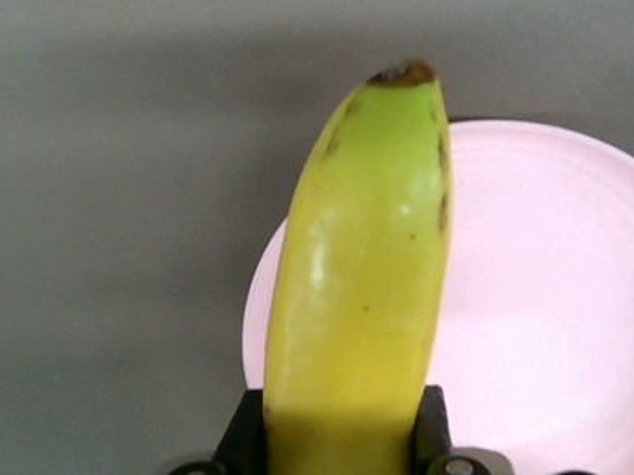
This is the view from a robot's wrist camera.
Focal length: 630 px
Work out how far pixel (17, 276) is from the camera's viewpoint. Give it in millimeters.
Approximately 296 mm.
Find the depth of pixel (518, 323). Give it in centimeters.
Close to 26.1 cm.
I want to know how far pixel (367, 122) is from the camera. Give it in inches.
Roughly 4.9 in from the viewpoint.
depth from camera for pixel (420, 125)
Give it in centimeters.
Estimated at 12.4 cm.
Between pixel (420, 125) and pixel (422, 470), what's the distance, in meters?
They're about 0.069 m apart.
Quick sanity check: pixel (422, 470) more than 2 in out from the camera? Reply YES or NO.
YES
